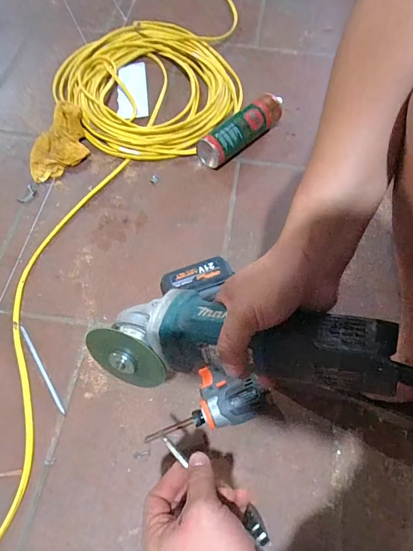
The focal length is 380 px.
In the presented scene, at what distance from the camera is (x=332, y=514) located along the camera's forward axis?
0.51m

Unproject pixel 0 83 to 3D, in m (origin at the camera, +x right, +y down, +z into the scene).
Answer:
(-0.497, -0.464, 0.928)

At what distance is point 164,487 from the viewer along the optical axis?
14.38 inches

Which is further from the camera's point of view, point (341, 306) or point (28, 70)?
point (28, 70)

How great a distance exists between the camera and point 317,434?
557mm

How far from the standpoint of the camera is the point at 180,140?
0.80 metres

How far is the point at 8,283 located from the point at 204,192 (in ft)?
1.30

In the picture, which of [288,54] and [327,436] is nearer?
[327,436]

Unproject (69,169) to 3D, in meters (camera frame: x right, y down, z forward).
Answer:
(-0.283, -0.218, 0.794)

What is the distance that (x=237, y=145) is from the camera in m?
0.78

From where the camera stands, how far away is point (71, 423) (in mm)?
565

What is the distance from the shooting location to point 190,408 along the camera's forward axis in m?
0.58

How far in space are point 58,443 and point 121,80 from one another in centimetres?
77.8

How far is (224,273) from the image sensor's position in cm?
58.8

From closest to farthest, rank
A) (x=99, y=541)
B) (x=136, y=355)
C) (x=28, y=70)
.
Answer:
(x=136, y=355), (x=99, y=541), (x=28, y=70)

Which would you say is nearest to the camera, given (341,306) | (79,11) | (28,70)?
(341,306)

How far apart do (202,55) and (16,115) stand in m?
0.45

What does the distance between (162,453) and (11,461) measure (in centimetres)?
21.4

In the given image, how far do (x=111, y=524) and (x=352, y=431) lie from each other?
0.35 meters

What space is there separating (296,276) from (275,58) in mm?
855

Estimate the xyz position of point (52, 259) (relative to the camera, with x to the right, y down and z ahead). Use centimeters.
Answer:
(-27.8, -3.0, 69.3)

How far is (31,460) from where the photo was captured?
21.42 inches

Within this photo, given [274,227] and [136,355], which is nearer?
[136,355]
